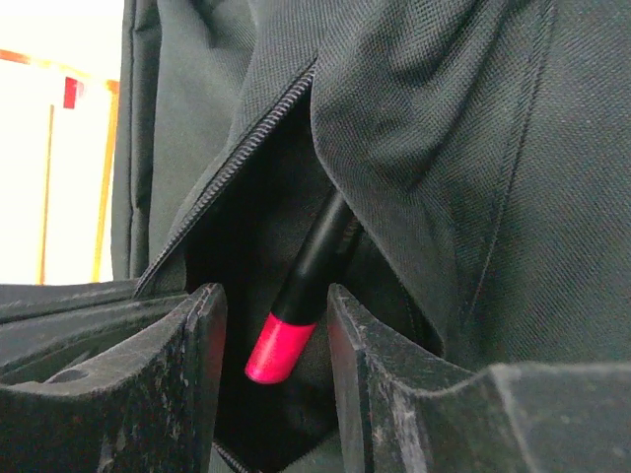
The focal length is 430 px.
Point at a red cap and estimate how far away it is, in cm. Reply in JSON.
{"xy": [283, 339], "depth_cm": 16.3}
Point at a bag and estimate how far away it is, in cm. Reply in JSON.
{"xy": [495, 120], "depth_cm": 13.5}
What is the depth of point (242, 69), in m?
0.20
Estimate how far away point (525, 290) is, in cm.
14.4
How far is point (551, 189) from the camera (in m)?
0.13
